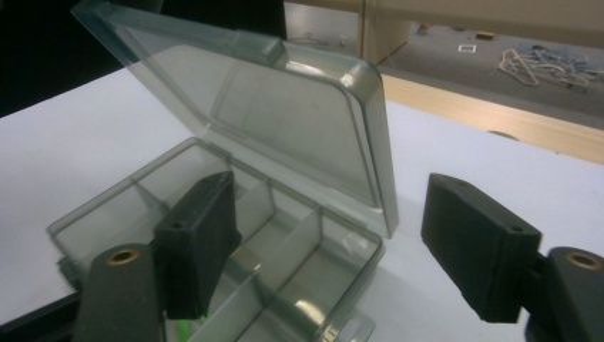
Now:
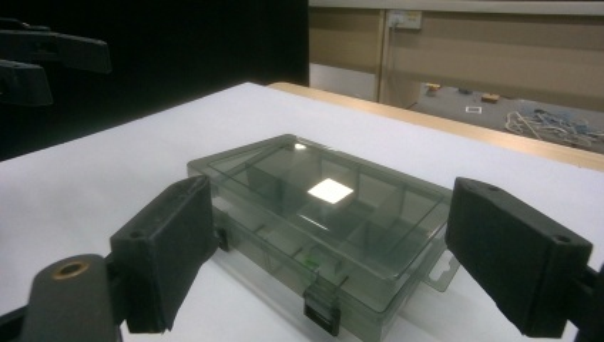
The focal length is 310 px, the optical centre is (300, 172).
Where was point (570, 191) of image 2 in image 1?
[541, 192]
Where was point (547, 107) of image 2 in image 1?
[547, 43]
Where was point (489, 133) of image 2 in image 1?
[460, 101]
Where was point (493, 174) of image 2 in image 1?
[451, 168]
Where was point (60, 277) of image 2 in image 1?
on the gripper
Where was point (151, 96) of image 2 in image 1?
[73, 65]
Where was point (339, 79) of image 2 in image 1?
[323, 19]
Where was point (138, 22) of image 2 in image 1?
out of view
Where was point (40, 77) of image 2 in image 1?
moved
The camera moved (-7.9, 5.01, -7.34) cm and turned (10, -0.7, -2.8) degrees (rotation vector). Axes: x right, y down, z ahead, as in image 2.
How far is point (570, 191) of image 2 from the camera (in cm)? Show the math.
In image 1: (541, 192)
Lens distortion: small
With the camera's turn undone = (541, 192) rotated by (-10, 0.7, 2.8) degrees = (552, 260)
Shift in y = 260 - 191 = 69 px
Pixels from centre = 260 - 172 = 88 px
Depth = (focal length * move down - pixels from centre * move ahead) / shift = (310 * 5.01 - 88 * (-7.34)) / 69 = (1553.1 - (-645.92)) / 69 = 2199.02 / 69 = 31.9 cm
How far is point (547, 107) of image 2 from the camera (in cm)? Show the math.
In image 1: (547, 43)
Lens distortion: small
With the camera's turn undone = (547, 43) rotated by (-10, 0.7, 2.8) degrees = (545, 113)
Shift in y = 113 - 107 = 6 px, too small to triangulate
Depth by eye: about 204.8 cm
